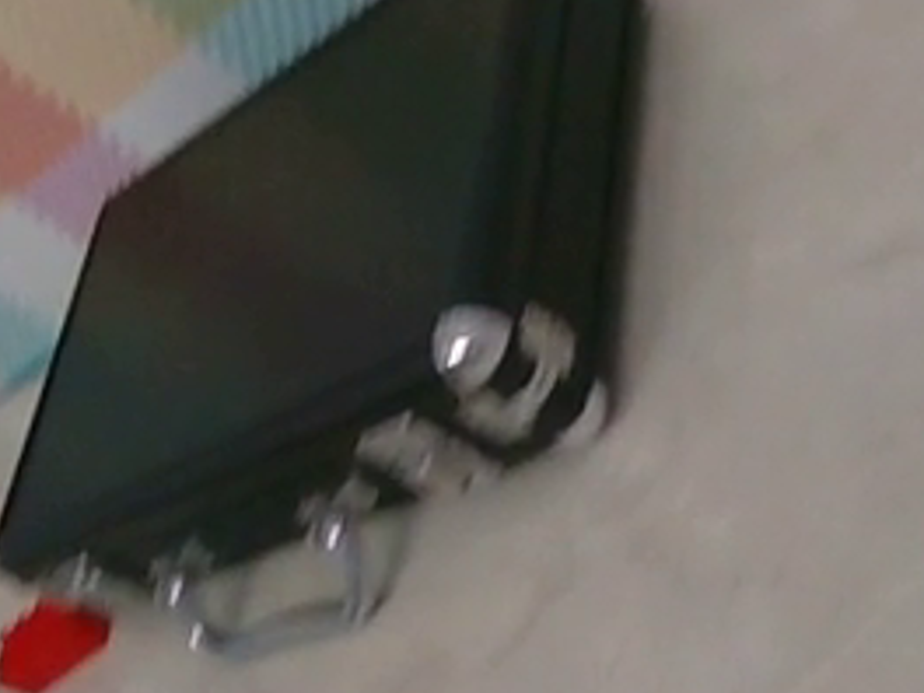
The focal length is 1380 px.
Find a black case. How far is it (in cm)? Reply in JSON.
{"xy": [344, 302], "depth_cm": 44.0}
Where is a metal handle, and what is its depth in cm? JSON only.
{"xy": [306, 624], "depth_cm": 48.3}
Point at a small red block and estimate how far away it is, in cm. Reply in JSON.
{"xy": [50, 635], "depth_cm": 60.4}
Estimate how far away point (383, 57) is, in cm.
50.1
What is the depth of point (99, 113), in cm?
68.3
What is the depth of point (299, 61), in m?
0.558
